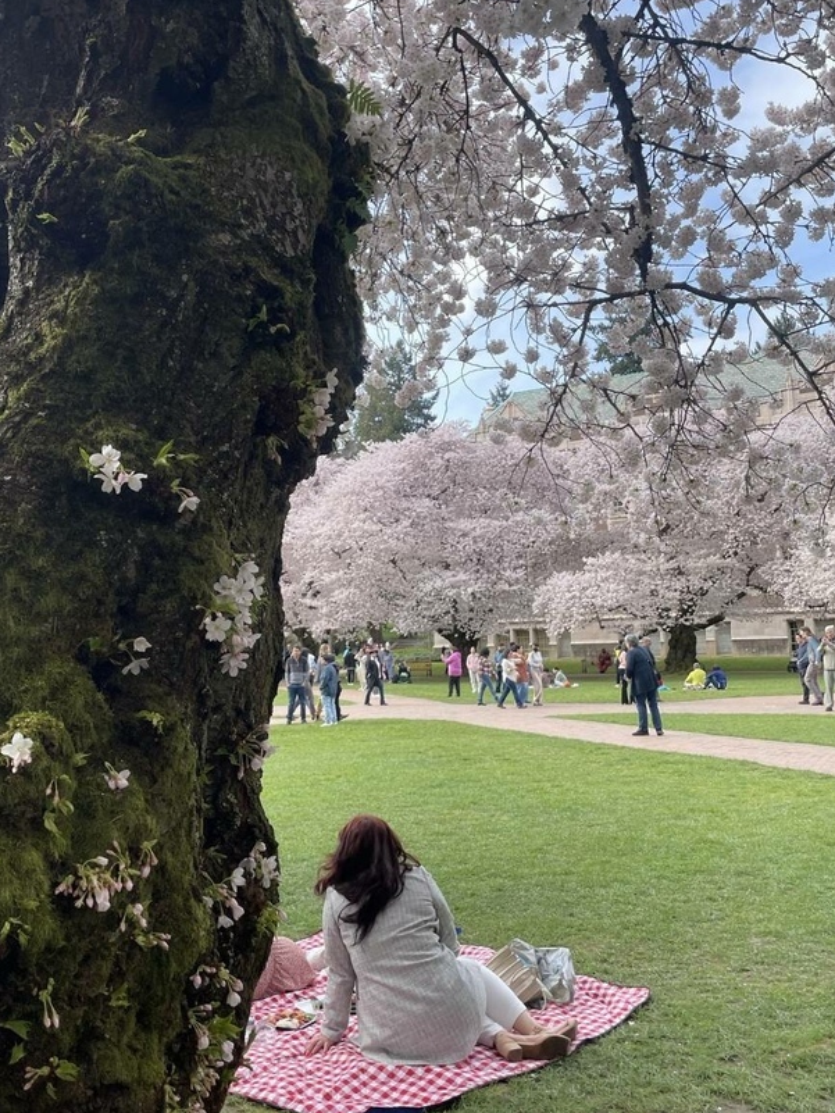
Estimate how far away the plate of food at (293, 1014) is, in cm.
462.1
